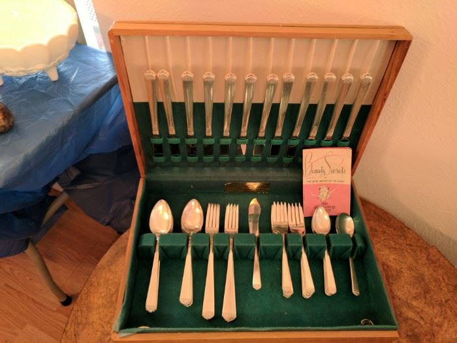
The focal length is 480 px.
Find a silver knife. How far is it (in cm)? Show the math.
Position in the image: (255, 232)
Endpoints: (253, 198), (256, 289)
Size in pixels = sqrt((256 - 253)^2 + (289 - 198)^2) = 91 px
Physical size ≈ 15.6 cm
Distance = focal length * physical size / size in pixels = 480 * 15.6 / 91 = 82.3 cm
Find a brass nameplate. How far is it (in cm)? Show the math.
Position in the image: (247, 187)
Endpoints: (224, 187), (269, 187)
Size in pixels = 269 - 224 = 45 px
Physical size ≈ 8.2 cm
Distance = focal length * physical size / size in pixels = 480 * 8.2 / 45 = 87.5 cm
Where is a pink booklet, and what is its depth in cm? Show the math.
Position in the image: (326, 179)
Endpoints: (328, 147), (328, 213)
Size in pixels = 213 - 147 = 66 px
Physical size ≈ 11.4 cm
Distance = focal length * physical size / size in pixels = 480 * 11.4 / 66 = 82.9 cm
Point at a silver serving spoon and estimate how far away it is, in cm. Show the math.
Position in the image: (157, 228)
Endpoints: (151, 311), (162, 200)
Size in pixels = sqrt((162 - 151)^2 + (311 - 200)^2) = 112 px
Physical size ≈ 18.7 cm
Distance = focal length * physical size / size in pixels = 480 * 18.7 / 112 = 80.1 cm
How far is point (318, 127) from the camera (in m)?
0.829
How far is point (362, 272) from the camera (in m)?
0.789
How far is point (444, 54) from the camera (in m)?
0.750
